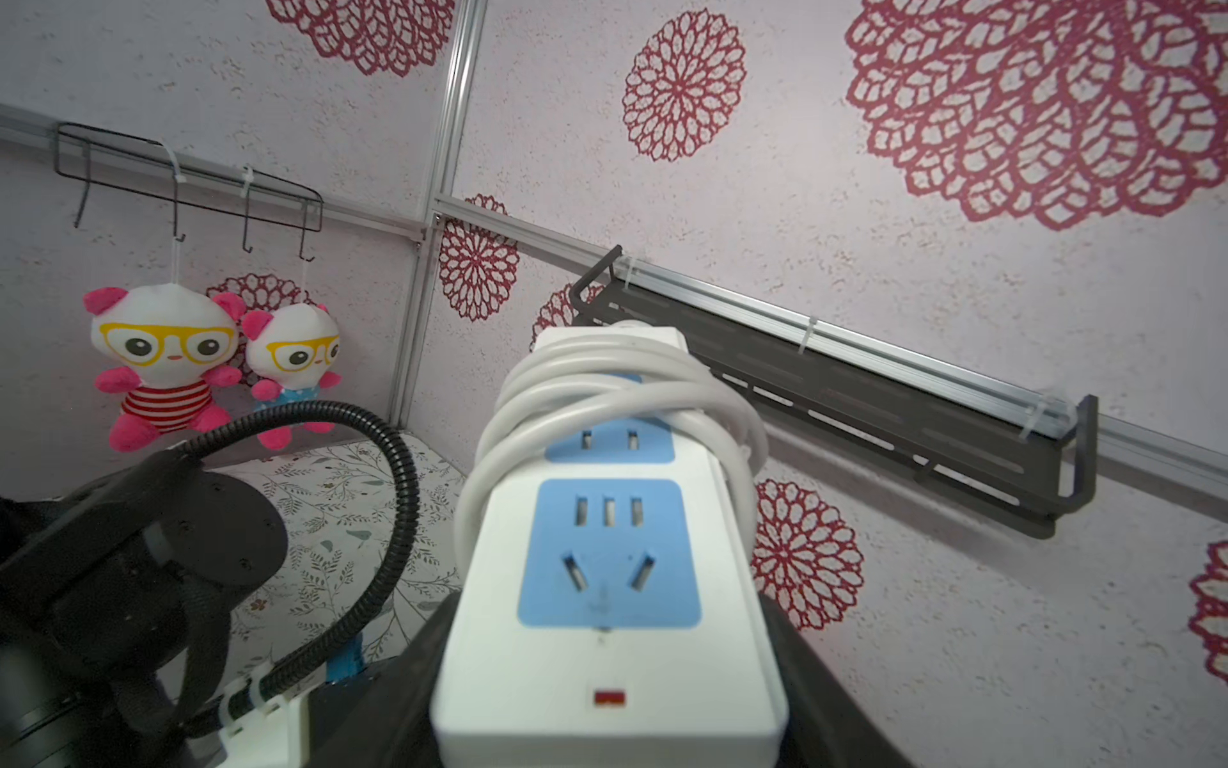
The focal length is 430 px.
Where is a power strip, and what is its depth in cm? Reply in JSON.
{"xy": [611, 662], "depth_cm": 6.8}
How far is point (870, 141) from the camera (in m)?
0.451
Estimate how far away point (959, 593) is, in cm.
43.7
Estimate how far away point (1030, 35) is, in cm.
38.3
